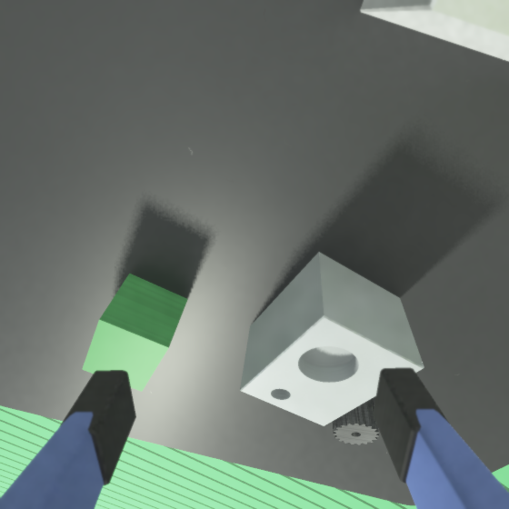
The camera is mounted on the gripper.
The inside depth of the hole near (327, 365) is 8mm.
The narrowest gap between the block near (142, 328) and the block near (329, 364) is 41mm.
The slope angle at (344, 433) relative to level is 0°.
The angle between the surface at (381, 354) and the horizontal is 0°.
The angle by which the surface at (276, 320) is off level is 90°.
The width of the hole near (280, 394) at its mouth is 10mm.
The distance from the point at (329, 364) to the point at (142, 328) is 93mm.
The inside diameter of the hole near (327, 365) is 26mm.
